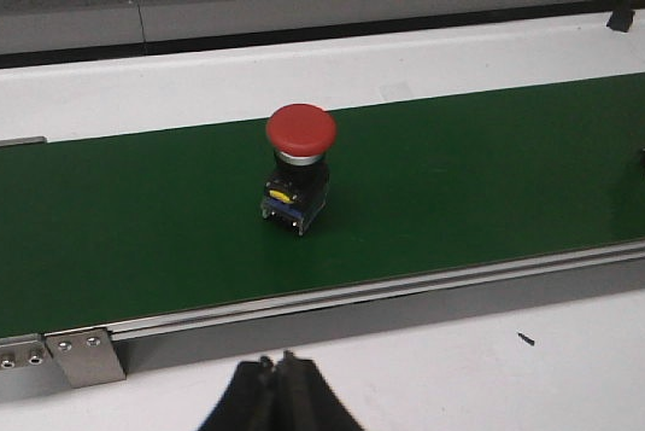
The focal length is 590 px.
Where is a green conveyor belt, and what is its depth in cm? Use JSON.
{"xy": [89, 232], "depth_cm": 37.1}
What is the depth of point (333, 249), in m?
0.369
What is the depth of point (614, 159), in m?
0.423
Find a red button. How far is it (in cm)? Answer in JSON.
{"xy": [299, 129], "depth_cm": 32.4}
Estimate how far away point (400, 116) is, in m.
0.440
